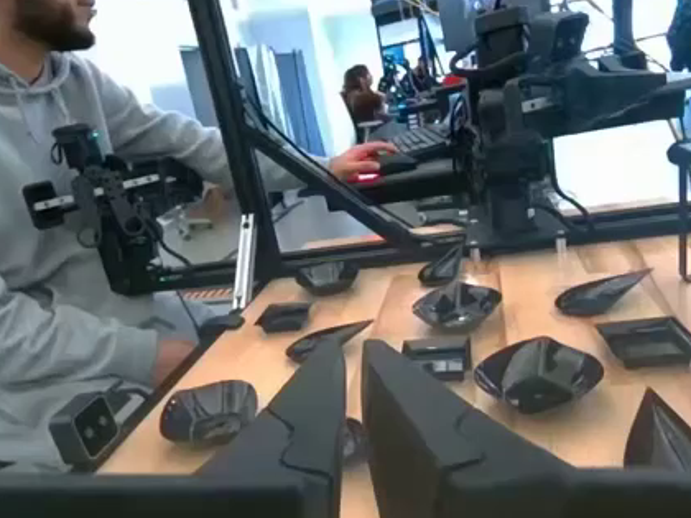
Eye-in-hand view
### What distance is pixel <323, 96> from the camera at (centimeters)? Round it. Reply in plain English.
Along the camera's viewing axis, pixel <323, 96> is 444 centimeters out.

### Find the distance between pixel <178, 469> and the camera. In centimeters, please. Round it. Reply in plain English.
Pixel <178, 469> has a depth from the camera of 41 centimeters.

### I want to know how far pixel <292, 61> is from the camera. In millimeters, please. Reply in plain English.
Pixel <292, 61> is at a depth of 4358 millimeters.

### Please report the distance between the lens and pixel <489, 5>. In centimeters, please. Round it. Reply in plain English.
In this image, the depth of pixel <489, 5> is roughly 119 centimeters.

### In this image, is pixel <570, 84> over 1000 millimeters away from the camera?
No.

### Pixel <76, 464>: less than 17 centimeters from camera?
No.

